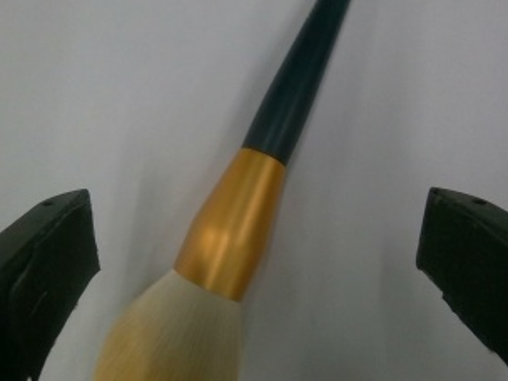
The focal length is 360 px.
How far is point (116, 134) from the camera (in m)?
0.135
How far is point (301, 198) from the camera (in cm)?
13.6
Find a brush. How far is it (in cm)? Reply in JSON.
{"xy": [172, 340], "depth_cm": 9.7}
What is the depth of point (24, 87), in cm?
13.5
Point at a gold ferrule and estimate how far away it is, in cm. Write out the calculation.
Position in the image: (218, 261)
Edges: (205, 288), (265, 154)
Apparent size = √((265 − 205)² + (288 − 154)²) = 147 px
Physical size ≈ 4.5 cm
Distance from the camera = focal length × physical size / apparent size = 360 × 4.5 / 147 = 11.0 cm
